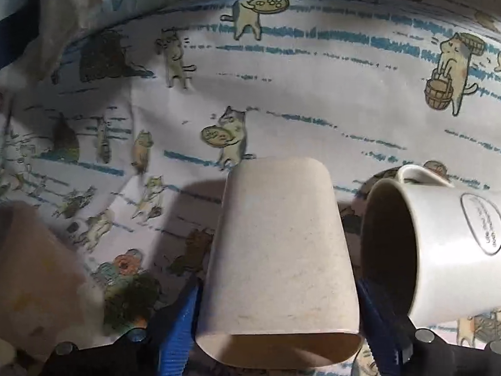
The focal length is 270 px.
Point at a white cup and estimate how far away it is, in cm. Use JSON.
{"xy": [279, 304], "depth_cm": 9.0}
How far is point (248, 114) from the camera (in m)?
0.19
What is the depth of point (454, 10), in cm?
13.5
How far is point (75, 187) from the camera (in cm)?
25.0
